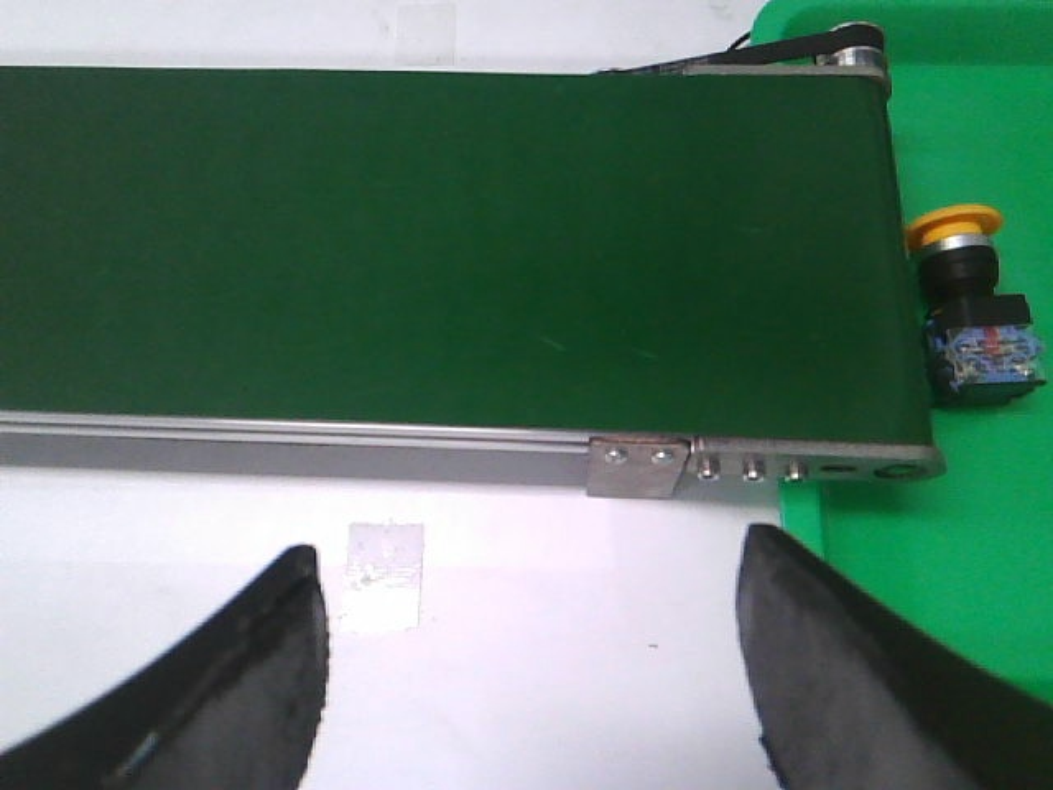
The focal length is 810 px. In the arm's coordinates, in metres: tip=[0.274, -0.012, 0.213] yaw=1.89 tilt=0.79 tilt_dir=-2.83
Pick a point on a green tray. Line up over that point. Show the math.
Green tray: at (951, 550)
Going straight down, the gripper lands at: (536, 691)
Offset right in the picture ≈ 0.161 m
Offset up in the picture ≈ 0.049 m
Picture right, in the arm's axes = (cos(yaw), sin(yaw)) = (cos(1.89), sin(1.89)) = (-0.314, 0.949)
Picture up, in the arm's axes = (-sin(yaw), cos(yaw)) = (-0.949, -0.314)
Move = offset right × picture right + offset up × picture up = 0.161 × (-0.314, 0.949) + 0.049 × (-0.949, -0.314) = (-0.097, 0.137) m
Target = tip + move = (0.274, -0.012) + (-0.097, 0.137) = (0.177, 0.125) m
Distance to move = √((-0.097)² + 0.137²) = 0.168 m
Lined up before moving (within 0.02 m)? 0.168 ≥ 0.02, so no
